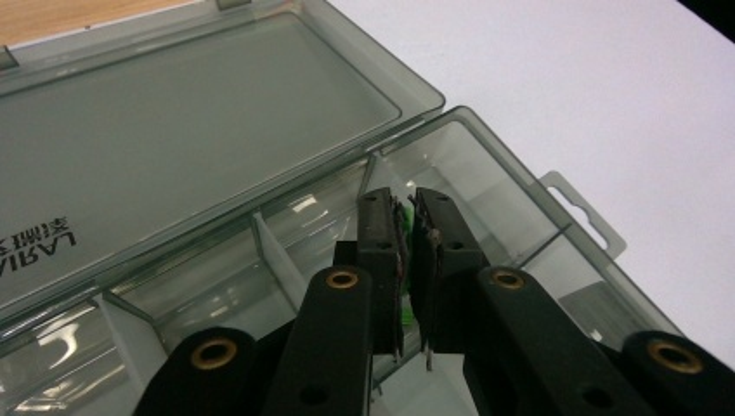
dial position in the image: Not in frame
